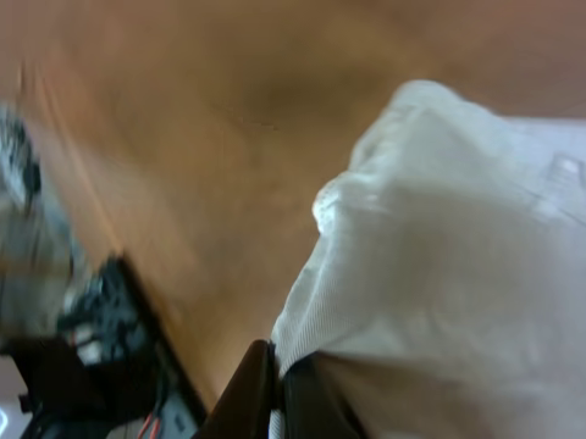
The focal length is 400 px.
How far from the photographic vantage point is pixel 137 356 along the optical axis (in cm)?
37.5

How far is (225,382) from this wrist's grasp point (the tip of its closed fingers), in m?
0.31

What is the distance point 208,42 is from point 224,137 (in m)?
0.12

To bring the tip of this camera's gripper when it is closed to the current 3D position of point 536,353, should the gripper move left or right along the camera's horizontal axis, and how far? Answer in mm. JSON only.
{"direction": "right", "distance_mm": 158}

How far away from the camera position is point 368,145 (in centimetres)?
32.5

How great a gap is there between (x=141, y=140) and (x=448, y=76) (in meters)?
0.34

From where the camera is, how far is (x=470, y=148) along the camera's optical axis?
288 millimetres

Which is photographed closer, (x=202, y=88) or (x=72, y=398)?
(x=72, y=398)

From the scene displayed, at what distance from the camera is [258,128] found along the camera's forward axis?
383 millimetres

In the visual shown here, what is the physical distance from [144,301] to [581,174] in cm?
40.8

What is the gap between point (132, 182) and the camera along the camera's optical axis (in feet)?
1.53

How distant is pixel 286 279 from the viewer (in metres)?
0.35

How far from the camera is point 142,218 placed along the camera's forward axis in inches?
17.71

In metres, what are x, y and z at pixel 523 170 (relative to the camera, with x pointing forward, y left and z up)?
(0.271, -0.154, 0.033)

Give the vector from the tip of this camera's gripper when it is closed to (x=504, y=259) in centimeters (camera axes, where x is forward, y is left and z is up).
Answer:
(17.4, -14.5, 0.8)

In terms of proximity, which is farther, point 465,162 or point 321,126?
point 321,126

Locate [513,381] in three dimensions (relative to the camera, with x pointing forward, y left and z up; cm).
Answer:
(25.7, -14.0, -10.3)

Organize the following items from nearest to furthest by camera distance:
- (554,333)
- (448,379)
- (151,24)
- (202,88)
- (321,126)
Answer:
(554,333) < (448,379) < (321,126) < (202,88) < (151,24)

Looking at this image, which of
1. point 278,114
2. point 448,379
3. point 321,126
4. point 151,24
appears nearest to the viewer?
point 448,379

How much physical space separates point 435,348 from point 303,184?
167 mm

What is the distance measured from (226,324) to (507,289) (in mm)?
239

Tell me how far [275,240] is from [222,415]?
30.1cm

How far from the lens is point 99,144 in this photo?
1.653 ft

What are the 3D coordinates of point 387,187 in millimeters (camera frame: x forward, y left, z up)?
(306, -72, 25)

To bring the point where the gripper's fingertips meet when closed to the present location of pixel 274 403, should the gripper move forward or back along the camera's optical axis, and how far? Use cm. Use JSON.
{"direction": "back", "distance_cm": 2.1}

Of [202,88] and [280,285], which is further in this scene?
[202,88]

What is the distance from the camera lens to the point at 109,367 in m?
0.34
